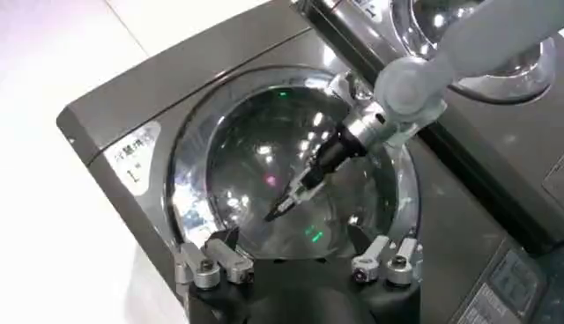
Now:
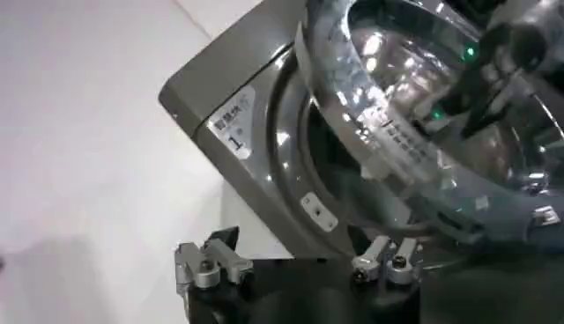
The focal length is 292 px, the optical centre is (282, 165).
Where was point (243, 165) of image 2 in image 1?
[138, 201]
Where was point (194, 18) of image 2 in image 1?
[138, 40]
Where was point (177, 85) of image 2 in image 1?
[79, 110]
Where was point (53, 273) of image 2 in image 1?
out of view
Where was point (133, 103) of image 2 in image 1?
[53, 115]
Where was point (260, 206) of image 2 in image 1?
[149, 245]
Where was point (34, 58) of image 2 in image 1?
out of view
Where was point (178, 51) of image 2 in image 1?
[115, 69]
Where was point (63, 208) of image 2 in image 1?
out of view
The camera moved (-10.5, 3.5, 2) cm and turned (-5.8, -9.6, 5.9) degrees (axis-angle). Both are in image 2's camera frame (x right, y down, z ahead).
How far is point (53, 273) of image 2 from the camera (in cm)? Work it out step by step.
Match in image 1: out of view, so can't triangulate
Estimated depth ≈ 121.4 cm
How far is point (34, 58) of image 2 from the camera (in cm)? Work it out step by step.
Match in image 1: out of view, so can't triangulate
Estimated depth ≈ 149.8 cm
